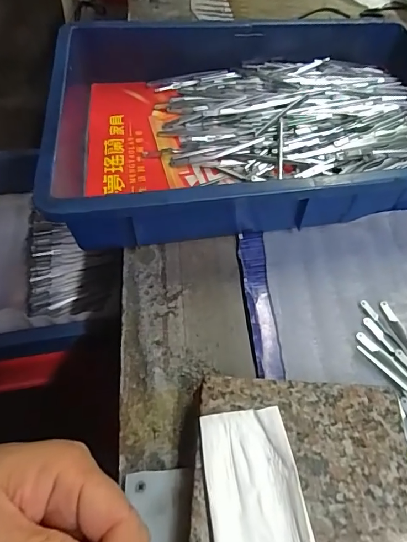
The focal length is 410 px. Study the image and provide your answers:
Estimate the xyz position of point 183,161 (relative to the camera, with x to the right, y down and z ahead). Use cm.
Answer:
(-1.9, -12.0, 43.7)

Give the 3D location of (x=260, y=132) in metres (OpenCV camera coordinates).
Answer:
(0.065, -0.157, 0.441)

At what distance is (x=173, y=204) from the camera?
0.32 m

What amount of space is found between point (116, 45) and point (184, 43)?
8.0 centimetres

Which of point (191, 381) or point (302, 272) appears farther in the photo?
point (302, 272)

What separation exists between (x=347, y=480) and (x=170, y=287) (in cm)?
19.3

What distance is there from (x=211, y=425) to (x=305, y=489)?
2.60 inches

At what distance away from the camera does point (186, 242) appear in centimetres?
38.9

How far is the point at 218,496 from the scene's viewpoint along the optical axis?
25.3 cm

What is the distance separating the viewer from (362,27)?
485 mm

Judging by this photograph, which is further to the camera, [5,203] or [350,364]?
[5,203]

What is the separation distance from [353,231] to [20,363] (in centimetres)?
41.0

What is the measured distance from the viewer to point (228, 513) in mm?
250

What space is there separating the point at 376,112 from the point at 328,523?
16.06 inches

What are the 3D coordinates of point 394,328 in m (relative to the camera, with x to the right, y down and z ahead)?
(0.159, 0.046, 0.336)

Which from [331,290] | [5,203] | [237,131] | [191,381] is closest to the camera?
[191,381]

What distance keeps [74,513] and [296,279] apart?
0.765 ft

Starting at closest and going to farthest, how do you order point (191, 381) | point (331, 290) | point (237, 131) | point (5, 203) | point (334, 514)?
point (334, 514), point (191, 381), point (331, 290), point (237, 131), point (5, 203)

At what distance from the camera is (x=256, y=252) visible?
0.38 m

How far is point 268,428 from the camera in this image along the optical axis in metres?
0.27

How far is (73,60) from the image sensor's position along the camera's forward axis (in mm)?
493

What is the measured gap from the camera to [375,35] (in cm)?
48.9

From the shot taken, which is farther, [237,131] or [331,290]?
[237,131]
